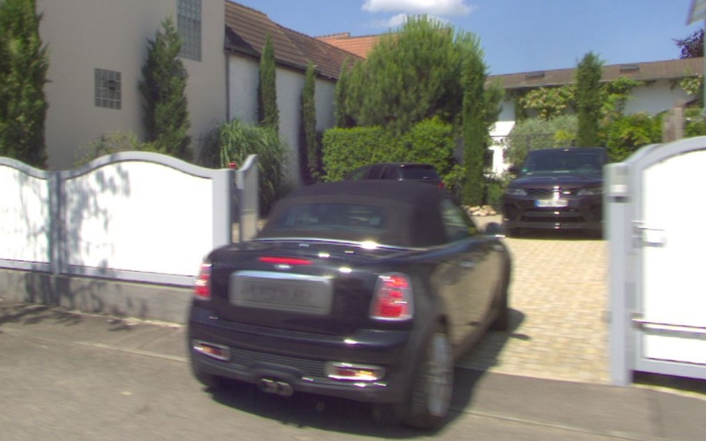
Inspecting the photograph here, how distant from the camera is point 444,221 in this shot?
470cm

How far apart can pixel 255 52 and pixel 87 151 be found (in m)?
6.73

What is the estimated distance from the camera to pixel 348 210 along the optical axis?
15.2ft

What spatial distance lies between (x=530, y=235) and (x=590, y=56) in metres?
6.94

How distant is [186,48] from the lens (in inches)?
607

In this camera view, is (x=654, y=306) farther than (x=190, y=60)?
No

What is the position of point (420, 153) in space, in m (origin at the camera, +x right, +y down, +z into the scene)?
(1.97, -1.94, 19.68)

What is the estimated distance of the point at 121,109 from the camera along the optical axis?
13360 millimetres

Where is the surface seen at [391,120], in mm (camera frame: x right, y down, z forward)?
(1183, -3043, 20536)

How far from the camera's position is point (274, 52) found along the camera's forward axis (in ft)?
59.0

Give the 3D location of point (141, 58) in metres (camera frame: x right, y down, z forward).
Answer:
(-4.76, -3.52, 13.91)

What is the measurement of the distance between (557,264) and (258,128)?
29.7 ft

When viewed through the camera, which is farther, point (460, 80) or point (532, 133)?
point (532, 133)

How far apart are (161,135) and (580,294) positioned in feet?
30.4

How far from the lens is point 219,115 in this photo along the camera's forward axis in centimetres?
1663

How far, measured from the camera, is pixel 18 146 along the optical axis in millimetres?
8249

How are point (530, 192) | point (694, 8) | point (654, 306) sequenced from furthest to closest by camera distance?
1. point (530, 192)
2. point (694, 8)
3. point (654, 306)

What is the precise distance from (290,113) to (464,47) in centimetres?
574

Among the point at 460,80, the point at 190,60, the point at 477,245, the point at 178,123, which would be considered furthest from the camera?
the point at 460,80

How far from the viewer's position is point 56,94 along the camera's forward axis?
38.6 ft

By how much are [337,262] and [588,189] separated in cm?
968

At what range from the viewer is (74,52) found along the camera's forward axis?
12092 mm

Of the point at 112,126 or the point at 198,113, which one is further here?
the point at 198,113
